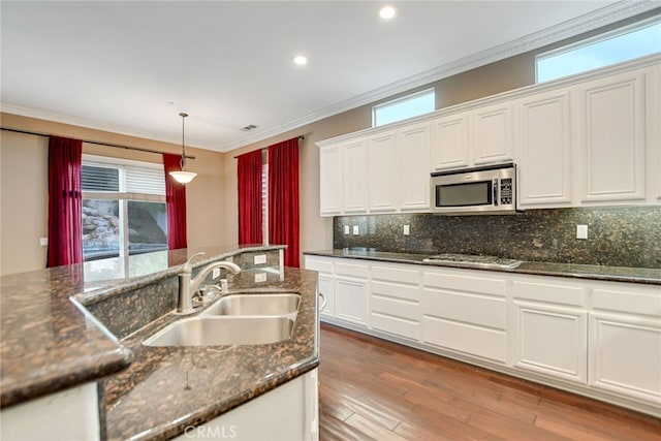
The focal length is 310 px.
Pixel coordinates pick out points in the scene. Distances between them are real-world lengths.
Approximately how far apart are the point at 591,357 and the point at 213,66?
4.14 metres

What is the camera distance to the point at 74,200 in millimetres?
4508

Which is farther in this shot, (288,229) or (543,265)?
(288,229)

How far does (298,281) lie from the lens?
218 centimetres

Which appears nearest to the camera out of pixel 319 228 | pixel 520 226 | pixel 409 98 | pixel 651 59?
pixel 651 59

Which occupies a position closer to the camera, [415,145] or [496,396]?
[496,396]

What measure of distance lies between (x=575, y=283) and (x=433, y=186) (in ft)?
4.71

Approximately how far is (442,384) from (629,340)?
1.26 m

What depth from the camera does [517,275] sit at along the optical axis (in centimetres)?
246

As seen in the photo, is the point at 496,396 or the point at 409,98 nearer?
the point at 496,396

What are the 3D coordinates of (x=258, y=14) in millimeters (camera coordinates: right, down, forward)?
(-572, -1637, 2465)

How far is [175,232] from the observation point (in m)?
5.58

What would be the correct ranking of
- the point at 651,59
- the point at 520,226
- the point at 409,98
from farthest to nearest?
1. the point at 409,98
2. the point at 520,226
3. the point at 651,59

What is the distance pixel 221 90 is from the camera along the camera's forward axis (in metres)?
3.83

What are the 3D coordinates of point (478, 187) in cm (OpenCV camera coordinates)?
(138, -31, 288)

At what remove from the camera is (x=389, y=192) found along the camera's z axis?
11.7ft

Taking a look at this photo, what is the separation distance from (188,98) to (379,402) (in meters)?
4.08

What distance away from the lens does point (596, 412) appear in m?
2.08

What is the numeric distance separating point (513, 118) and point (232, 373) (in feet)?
9.65

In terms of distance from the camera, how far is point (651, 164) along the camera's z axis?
214 cm

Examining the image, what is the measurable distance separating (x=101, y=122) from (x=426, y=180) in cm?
495

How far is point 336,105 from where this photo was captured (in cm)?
436

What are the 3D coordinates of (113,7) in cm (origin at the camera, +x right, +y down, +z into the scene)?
(-165, -162, 235)
